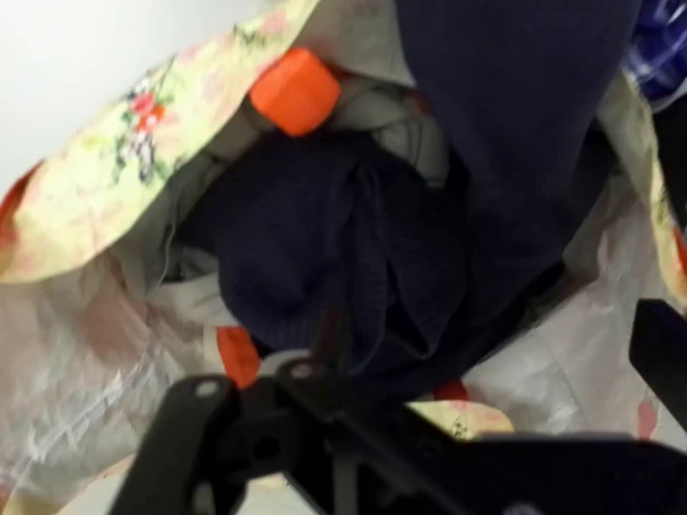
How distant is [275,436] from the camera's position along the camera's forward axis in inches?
4.53

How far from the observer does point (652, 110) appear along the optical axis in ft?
1.371

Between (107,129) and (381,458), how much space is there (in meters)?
0.274

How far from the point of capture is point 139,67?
0.569 meters

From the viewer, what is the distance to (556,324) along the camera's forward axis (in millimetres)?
470

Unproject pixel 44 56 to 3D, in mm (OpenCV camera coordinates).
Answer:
(-314, -213, 585)

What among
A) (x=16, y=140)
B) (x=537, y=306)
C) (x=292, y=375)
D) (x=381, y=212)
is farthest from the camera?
(x=16, y=140)

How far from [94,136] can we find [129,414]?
22.4cm

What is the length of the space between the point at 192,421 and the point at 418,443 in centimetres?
4.3

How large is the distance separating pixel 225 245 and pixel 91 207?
0.113m

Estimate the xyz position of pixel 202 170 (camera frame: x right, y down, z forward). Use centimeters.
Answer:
(-11.0, -6.9, 42.6)

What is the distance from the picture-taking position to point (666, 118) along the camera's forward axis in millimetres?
406

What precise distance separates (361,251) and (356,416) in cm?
28.9

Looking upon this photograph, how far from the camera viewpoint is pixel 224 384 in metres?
0.111

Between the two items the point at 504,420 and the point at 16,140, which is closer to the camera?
the point at 504,420

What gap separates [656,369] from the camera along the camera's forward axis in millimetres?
137

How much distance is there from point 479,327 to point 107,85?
1.532 ft

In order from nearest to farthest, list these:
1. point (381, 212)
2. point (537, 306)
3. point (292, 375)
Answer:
point (292, 375), point (381, 212), point (537, 306)

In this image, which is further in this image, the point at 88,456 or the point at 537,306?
the point at 537,306

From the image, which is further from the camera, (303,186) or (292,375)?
(303,186)

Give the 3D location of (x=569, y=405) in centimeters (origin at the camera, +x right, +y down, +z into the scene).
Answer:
(19.9, 13.0, 44.6)

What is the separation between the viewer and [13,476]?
1.096ft

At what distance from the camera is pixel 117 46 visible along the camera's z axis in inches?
22.12
